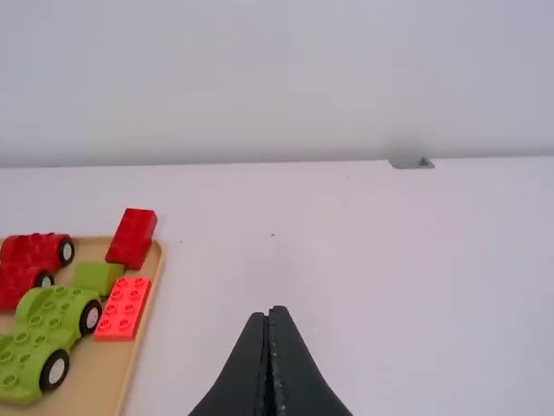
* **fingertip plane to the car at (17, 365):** 10.1cm
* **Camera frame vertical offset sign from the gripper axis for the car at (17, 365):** down
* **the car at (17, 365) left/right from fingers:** left by 17.5cm
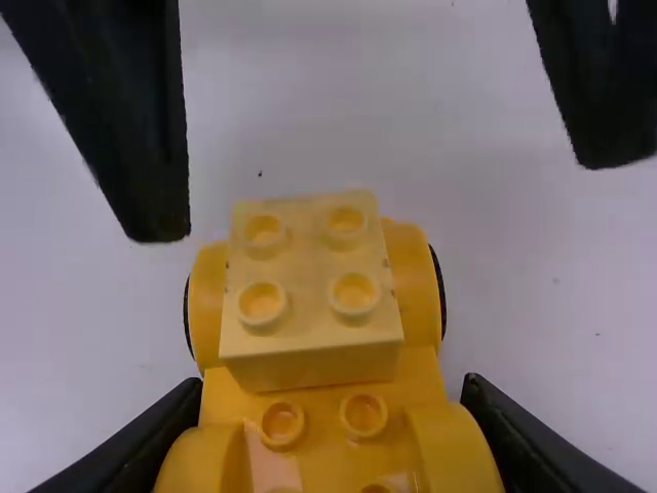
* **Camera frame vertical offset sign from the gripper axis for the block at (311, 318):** up
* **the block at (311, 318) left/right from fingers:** left by 0.4cm
